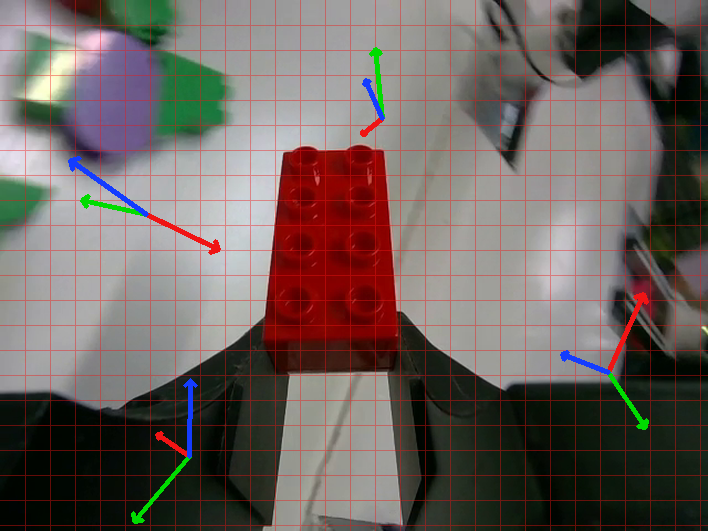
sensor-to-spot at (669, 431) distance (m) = 0.032
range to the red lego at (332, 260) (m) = 0.112
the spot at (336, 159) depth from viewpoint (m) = 0.132
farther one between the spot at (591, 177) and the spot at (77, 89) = spot at (591, 177)
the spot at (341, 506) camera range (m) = 0.358
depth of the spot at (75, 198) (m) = 0.235
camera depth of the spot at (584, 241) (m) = 0.675
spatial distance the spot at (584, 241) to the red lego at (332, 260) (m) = 0.671
